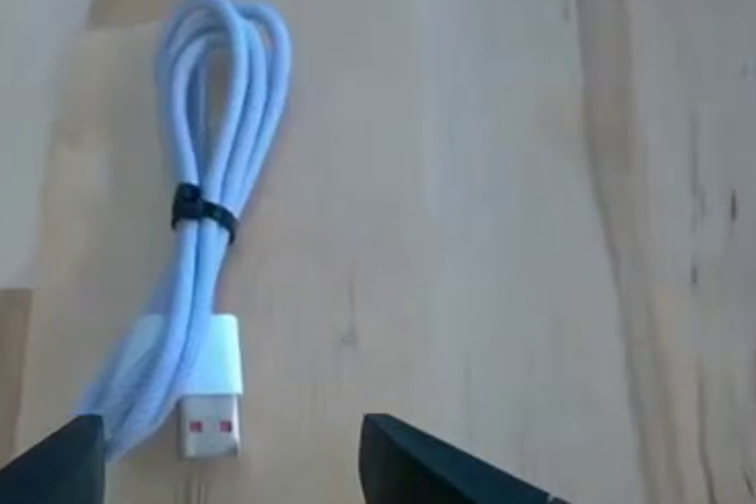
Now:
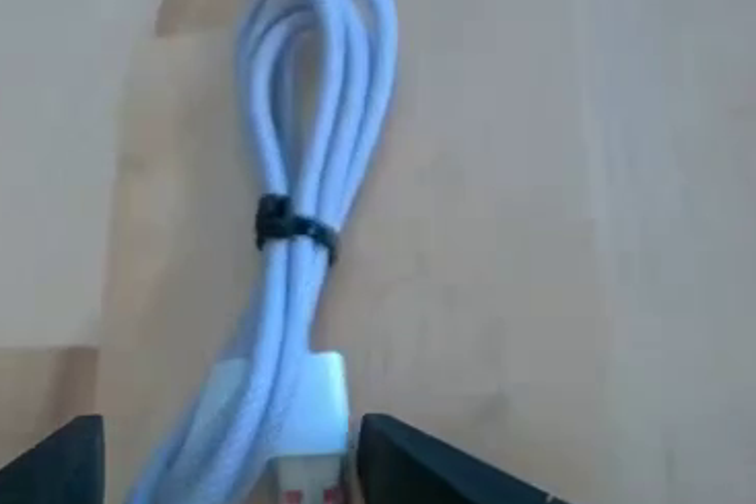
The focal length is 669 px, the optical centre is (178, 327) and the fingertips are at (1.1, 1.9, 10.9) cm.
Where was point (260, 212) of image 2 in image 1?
[177, 198]
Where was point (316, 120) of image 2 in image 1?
[223, 126]
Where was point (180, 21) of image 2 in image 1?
[107, 17]
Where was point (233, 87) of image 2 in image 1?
[154, 86]
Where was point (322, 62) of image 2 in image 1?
[230, 79]
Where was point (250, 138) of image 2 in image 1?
[169, 135]
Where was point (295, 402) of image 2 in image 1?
[200, 352]
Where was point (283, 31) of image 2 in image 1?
[199, 47]
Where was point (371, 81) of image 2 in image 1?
[269, 97]
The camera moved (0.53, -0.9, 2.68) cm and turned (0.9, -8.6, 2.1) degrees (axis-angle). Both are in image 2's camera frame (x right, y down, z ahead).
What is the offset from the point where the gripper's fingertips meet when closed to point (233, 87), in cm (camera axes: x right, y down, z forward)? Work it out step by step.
Match in image 1: (154, 86)
Lens distortion: small
Corrected for the turn = (154, 86) rotated by (-0.9, 8.6, -2.1) degrees = (246, 96)
Parallax in x = 246 - 233 = 13 px
Pixels from centre = 246 - 178 = 68 px
Depth = (focal length * move right - pixels from centre * move ahead) / parallax = (669 * 0.53 - 68 * 2.68) / 13 = (354.57 - 182.24) / 13 = 172.33 / 13 = 13.3 cm
Right of the camera = (x - centre x) * depth / focal length = (233 - 178) * 13.3 / 669 = 1.1 cm
Down from the camera = (y - centre y) * depth / focal length = (87 - 327) * 13.3 / 669 = -4.8 cm
From the fingertips = (right, down, depth) - fingertips = (1.1, -4.8, 13.3) - (1.1, 1.9, 10.9) = (0.0, -6.7, 2.4) cm
Between the fingers? no
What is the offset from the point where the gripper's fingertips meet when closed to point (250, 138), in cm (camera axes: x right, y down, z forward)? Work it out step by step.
Match in image 1: (169, 135)
Lens distortion: small, but the parallax is too slight for a reliable depth
Depth ~ 12.2 cm
Right of the camera = (x - centre x) * depth / focal length = (250 - 178) * 12.2 / 669 = 1.3 cm
Down from the camera = (y - centre y) * depth / focal length = (138 - 327) * 12.2 / 669 = -3.4 cm
From the fingertips = (right, down, depth) - fingertips = (1.3, -3.4, 12.2) - (1.1, 1.9, 10.9) = (0.2, -5.3, 1.3) cm
Between the fingers? no
